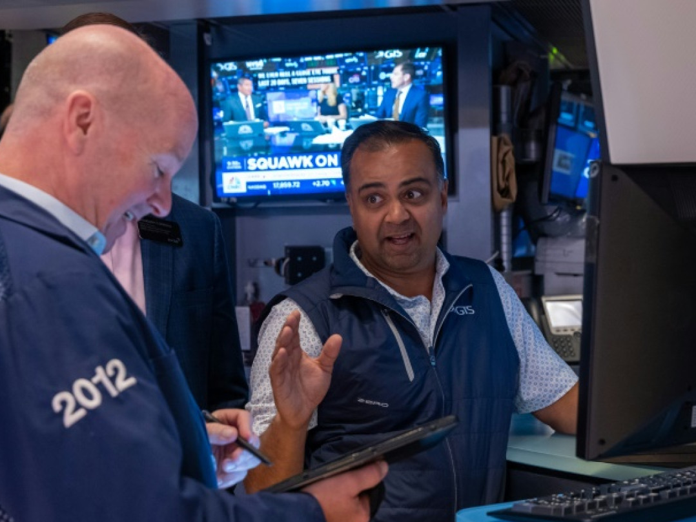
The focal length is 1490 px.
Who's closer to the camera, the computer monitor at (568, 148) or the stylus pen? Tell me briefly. I'd say the stylus pen.
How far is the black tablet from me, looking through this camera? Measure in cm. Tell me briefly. Approximately 180 cm.
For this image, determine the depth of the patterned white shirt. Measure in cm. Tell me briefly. 252 cm.
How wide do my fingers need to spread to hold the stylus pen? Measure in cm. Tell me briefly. Maybe 1 cm.
